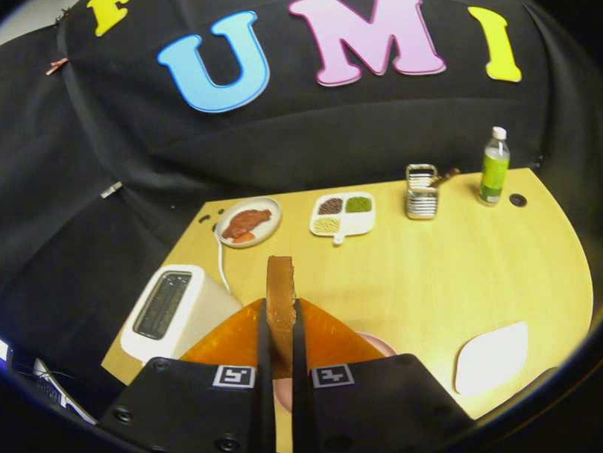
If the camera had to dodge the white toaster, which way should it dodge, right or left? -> right
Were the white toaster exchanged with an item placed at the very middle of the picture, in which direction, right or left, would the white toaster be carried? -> right
